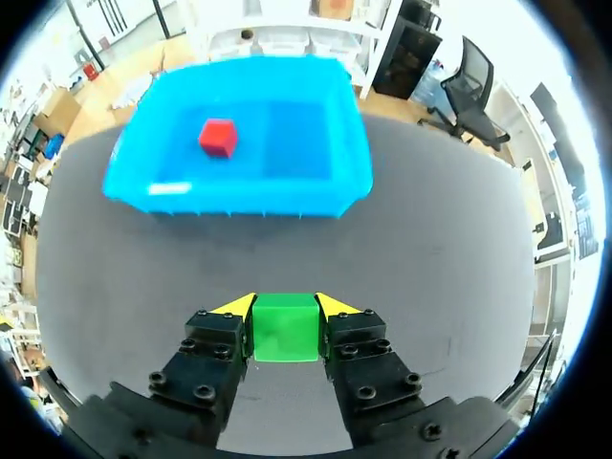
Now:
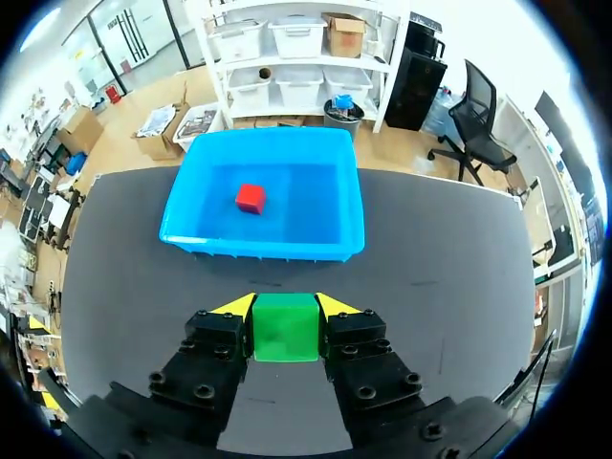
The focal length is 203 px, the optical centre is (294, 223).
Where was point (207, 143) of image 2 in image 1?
[170, 79]
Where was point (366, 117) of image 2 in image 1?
[353, 82]
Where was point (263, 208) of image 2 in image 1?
[233, 150]
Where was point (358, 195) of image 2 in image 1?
[358, 123]
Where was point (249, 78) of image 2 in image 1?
[230, 41]
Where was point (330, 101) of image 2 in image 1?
hidden
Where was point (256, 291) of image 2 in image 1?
[223, 255]
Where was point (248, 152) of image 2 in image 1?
[218, 89]
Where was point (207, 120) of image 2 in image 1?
hidden
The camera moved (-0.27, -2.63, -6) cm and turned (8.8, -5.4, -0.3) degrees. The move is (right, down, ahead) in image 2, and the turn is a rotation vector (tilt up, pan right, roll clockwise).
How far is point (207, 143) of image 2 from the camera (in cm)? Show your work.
Match in image 1: (170, 79)
Lens distortion: too large to triangulate
Estimated depth ≈ 26.7 cm
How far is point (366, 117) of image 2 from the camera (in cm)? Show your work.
Match in image 1: (353, 82)
Lens distortion: too large to triangulate
Estimated depth ≈ 121.6 cm
